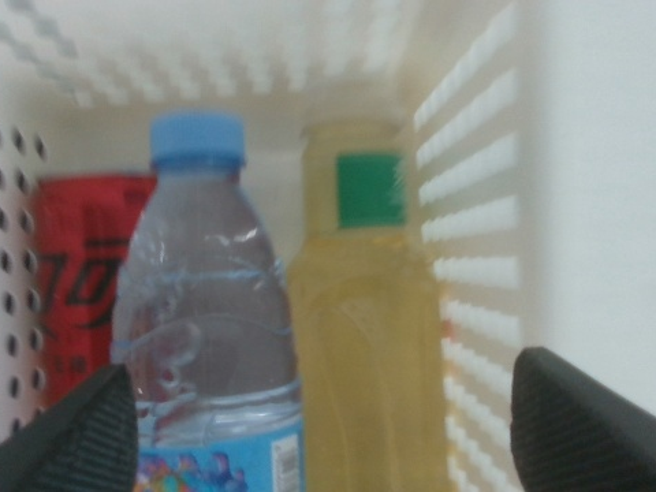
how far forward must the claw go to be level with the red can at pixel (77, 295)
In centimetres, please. 13.1 centimetres
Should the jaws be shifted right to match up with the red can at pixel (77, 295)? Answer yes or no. no
